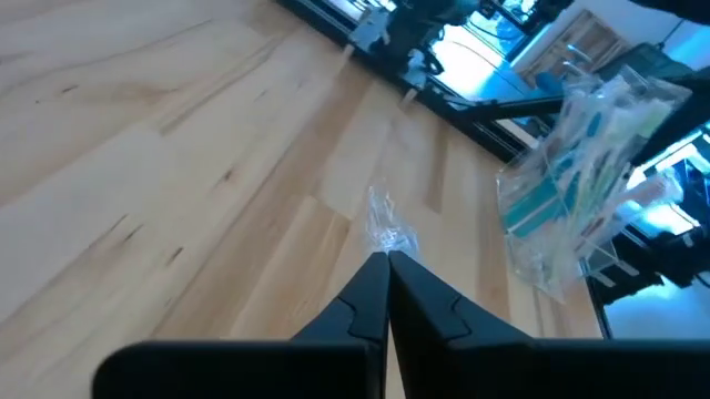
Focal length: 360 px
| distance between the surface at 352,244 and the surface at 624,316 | 269.9 centimetres |
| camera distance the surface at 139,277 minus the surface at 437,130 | -31.4 centimetres |
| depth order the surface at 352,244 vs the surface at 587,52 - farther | The surface at 587,52 |
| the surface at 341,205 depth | 31.2 centimetres |
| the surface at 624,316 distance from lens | 226.5 centimetres |
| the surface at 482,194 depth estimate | 45.9 centimetres |
